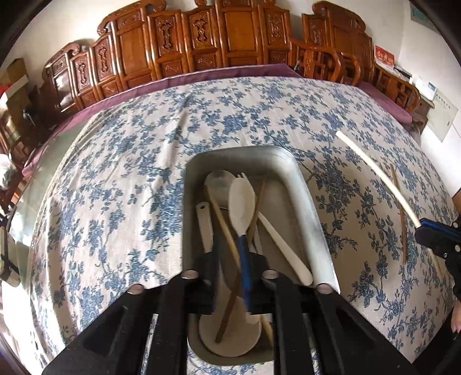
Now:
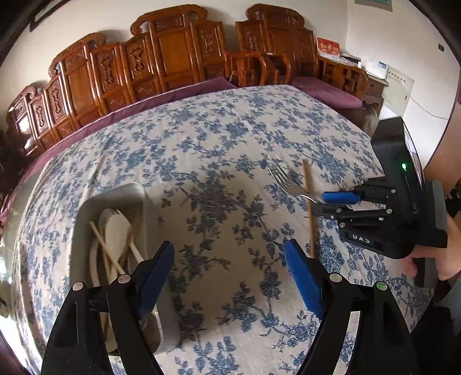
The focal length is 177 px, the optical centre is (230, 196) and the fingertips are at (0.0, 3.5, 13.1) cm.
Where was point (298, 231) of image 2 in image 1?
[395, 223]
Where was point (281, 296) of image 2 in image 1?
[388, 276]
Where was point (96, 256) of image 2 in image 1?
[210, 224]
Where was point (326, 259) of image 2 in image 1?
[410, 250]
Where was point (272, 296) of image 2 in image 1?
[383, 275]
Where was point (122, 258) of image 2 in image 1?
[251, 231]
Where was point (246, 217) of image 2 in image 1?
[363, 204]
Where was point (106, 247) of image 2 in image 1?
[229, 214]
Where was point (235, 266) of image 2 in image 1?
[360, 247]
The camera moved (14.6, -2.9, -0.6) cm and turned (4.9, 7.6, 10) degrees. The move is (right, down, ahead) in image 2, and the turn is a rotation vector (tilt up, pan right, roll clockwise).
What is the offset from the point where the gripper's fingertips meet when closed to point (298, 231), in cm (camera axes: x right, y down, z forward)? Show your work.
Same point in image 1: (395, 223)
Lens distortion: too large to triangulate
Depth: about 21.7 cm
Right of the camera: about 9.0 cm
Down from the camera: about 4.5 cm
Offset = (right, down, depth) - fingertips = (9.0, 4.5, 21.7) - (0.0, 3.5, 13.1) = (9.0, 1.0, 8.6) cm
Would the fingertips close on that exact spot? no
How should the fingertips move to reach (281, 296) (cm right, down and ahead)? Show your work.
Same point in image 1: (388, 276)
Lens distortion: too large to triangulate
Depth: about 16.8 cm
Right of the camera: about 5.7 cm
Down from the camera: about 11.1 cm
Offset = (right, down, depth) - fingertips = (5.7, 11.1, 16.8) - (0.0, 3.5, 13.1) = (5.7, 7.6, 3.7) cm
Would the fingertips close on that exact spot? no
